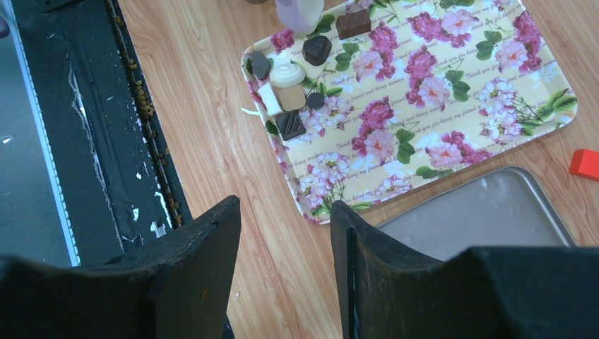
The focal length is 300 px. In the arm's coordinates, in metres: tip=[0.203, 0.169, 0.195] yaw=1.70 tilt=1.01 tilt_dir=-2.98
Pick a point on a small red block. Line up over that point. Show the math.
Small red block: at (585, 159)
Spot straight below the gripper: (303, 205)
Gap right in the picture ≈ 0.275 m
Gap up in the picture ≈ 0.042 m
Picture right, in the arm's axes = (cos(yaw), sin(yaw)) = (cos(1.70), sin(1.70)) = (-0.129, 0.992)
Picture up, in the arm's axes = (-sin(yaw), cos(yaw)) = (-0.992, -0.129)
Move = gap right × picture right + gap up × picture up = 0.275 × (-0.129, 0.992) + 0.042 × (-0.992, -0.129) = (-0.077, 0.267) m
Target = tip + move = (0.203, 0.169) + (-0.077, 0.267) = (0.126, 0.436) m
Length of the move = √((-0.077)² + 0.267²) = 0.278 m
Lined up before the move (within 0.02 m)? 0.278 ≥ 0.02, so no
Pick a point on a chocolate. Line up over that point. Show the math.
Chocolate: at (354, 24)
Spot straight below the gripper: (303, 205)
Gap right in the picture ≈ 0.058 m
Gap up in the picture ≈ 0.194 m
Picture right, in the arm's axes = (cos(yaw), sin(yaw)) = (cos(1.70), sin(1.70)) = (-0.129, 0.992)
Picture up, in the arm's axes = (-sin(yaw), cos(yaw)) = (-0.992, -0.129)
Move = gap right × picture right + gap up × picture up = 0.058 × (-0.129, 0.992) + 0.194 × (-0.992, -0.129) = (-0.200, 0.033) m
Target = tip + move = (0.203, 0.169) + (-0.200, 0.033) = (0.003, 0.202) m
Length of the move = √((-0.200)² + 0.033²) = 0.203 m
Lined up before the move (within 0.02 m)? 0.203 ≥ 0.02, so no
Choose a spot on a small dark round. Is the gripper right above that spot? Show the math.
Small dark round: at (315, 100)
Spot straight below the gripper: (303, 205)
Gap right in the picture ≈ 0.014 m
Gap up in the picture ≈ 0.113 m
Picture right, in the arm's axes = (cos(yaw), sin(yaw)) = (cos(1.70), sin(1.70)) = (-0.129, 0.992)
Picture up, in the arm's axes = (-sin(yaw), cos(yaw)) = (-0.992, -0.129)
Move = gap right × picture right + gap up × picture up = 0.014 × (-0.129, 0.992) + 0.113 × (-0.992, -0.129) = (-0.114, -0.001) m
Target = tip + move = (0.203, 0.169) + (-0.114, -0.001) = (0.089, 0.168) m
Length of the move = √((-0.114)² + (-0.001)²) = 0.114 m
Lined up (within 0.02 m)? 0.114 ≥ 0.02, so no
